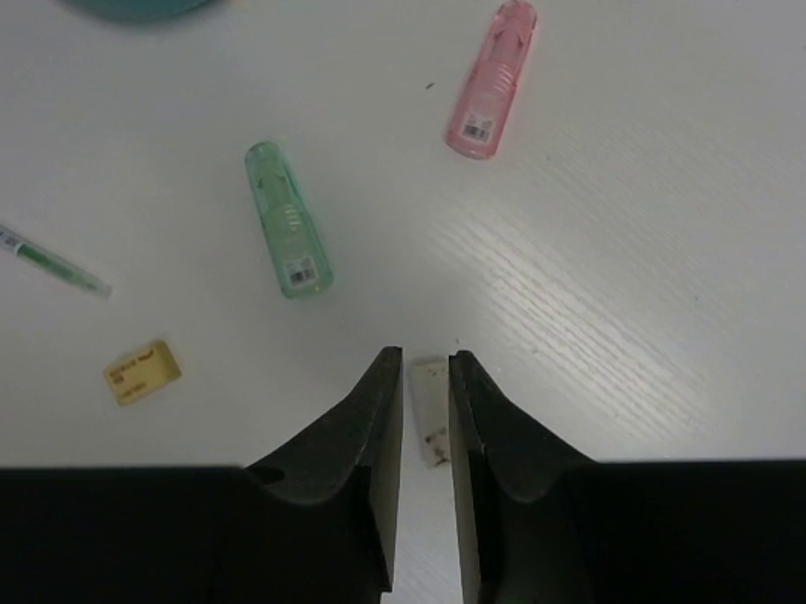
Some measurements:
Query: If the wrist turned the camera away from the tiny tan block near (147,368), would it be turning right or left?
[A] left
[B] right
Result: B
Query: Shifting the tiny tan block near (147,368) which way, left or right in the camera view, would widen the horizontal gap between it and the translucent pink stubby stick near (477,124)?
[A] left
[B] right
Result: A
